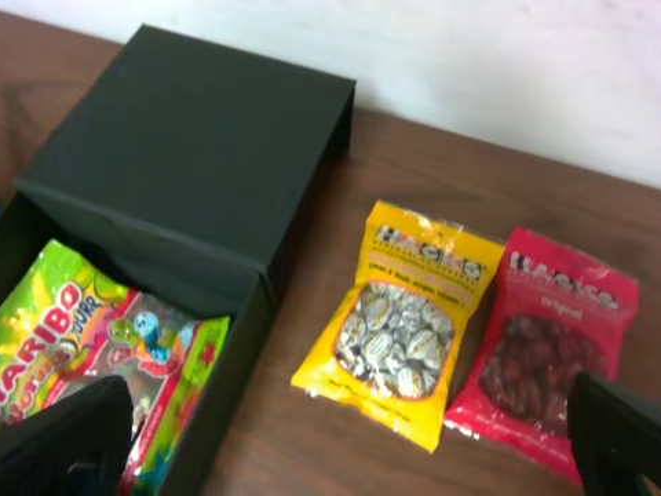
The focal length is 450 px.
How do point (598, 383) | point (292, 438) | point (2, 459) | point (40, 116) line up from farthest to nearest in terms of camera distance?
point (40, 116), point (292, 438), point (598, 383), point (2, 459)

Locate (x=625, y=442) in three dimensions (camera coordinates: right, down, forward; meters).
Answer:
(0.051, 0.034, 0.075)

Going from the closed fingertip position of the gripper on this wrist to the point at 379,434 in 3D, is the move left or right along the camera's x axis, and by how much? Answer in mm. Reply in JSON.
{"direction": "right", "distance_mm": 33}

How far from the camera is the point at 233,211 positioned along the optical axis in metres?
0.313

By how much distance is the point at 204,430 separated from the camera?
28.5 centimetres

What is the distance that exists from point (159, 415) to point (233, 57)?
287mm

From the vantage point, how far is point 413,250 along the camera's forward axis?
358 millimetres

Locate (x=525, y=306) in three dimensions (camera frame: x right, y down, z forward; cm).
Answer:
(14.9, 4.5, 33.6)

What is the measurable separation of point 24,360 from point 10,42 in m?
0.377

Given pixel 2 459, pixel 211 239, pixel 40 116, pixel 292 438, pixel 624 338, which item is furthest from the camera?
pixel 40 116

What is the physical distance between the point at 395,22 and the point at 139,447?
15.51 inches

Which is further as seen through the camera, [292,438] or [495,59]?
[495,59]

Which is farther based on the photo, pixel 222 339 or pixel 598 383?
pixel 222 339

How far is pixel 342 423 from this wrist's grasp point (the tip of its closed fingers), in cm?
25.3

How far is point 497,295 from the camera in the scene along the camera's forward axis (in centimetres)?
34.8

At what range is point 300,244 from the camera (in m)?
0.385

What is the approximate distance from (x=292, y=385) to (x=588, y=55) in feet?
1.177

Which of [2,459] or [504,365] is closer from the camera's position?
[2,459]

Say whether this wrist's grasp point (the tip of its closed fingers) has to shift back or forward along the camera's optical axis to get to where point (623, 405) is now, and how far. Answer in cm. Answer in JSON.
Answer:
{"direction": "back", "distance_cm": 1.9}

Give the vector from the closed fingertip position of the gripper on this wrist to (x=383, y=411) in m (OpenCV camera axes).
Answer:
(0.035, 0.081, 0.221)

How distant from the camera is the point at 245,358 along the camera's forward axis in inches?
12.67

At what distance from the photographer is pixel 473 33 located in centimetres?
37.9

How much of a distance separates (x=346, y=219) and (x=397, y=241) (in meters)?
0.059

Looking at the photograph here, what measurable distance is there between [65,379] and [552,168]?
44.8 centimetres

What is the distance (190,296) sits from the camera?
1.211 ft

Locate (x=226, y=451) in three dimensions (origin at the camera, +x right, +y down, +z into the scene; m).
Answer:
(-0.075, 0.146, 0.323)

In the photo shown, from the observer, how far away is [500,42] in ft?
1.233
